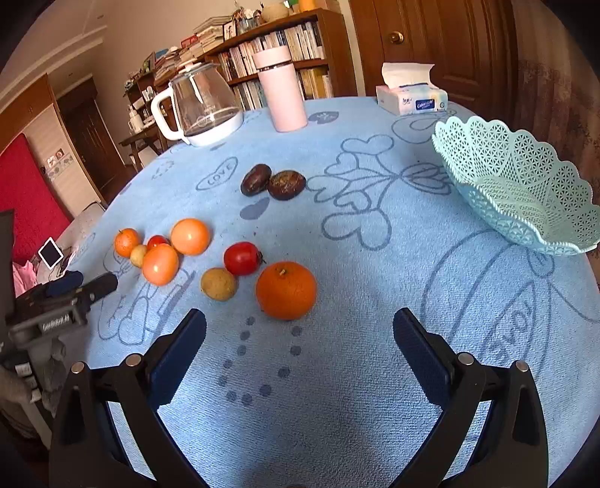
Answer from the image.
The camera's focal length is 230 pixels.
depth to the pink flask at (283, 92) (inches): 13
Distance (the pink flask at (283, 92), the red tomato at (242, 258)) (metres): 0.31
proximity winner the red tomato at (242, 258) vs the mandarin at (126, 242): red tomato
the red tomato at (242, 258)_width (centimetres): 3
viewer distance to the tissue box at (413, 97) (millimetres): 318
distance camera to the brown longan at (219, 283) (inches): 6
